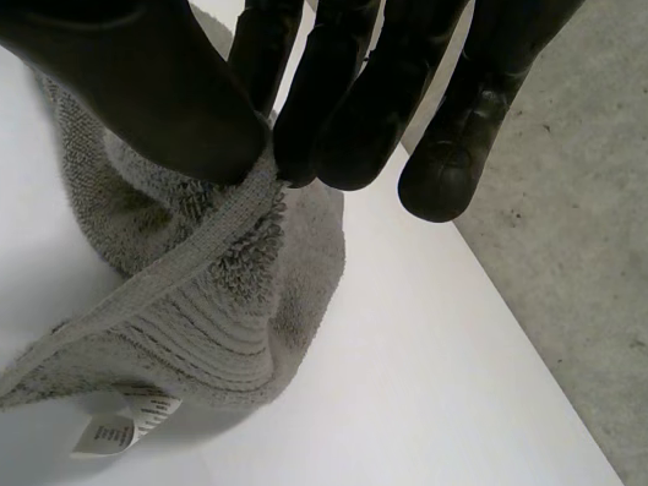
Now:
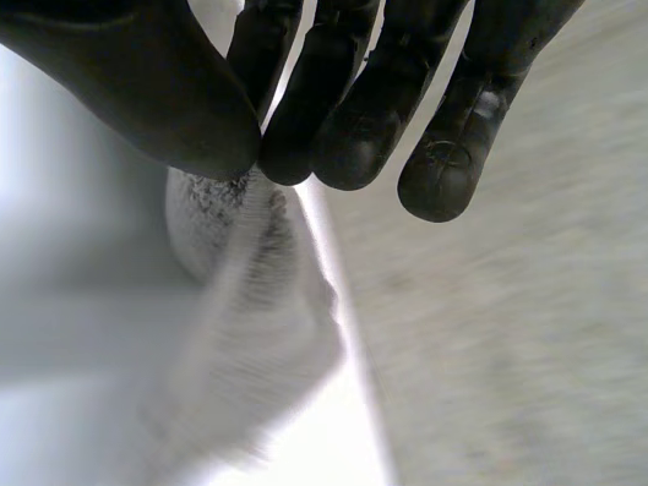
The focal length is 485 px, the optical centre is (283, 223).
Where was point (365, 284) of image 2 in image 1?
[482, 229]
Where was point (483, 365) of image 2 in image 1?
[615, 267]
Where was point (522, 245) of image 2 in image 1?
[621, 152]
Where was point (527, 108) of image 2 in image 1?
[589, 32]
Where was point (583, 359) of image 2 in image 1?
out of view
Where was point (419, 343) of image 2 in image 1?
[549, 265]
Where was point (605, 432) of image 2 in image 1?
out of view
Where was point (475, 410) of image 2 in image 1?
[620, 308]
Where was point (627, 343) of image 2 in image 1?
out of view
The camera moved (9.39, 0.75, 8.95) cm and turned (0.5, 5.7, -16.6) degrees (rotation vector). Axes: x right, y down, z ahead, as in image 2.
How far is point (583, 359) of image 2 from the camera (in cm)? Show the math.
Match in image 1: out of view, so can't triangulate
Depth by eye ~ 47.7 cm
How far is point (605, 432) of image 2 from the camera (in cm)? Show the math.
Match in image 1: out of view, so can't triangulate
Depth by eye ~ 46.3 cm
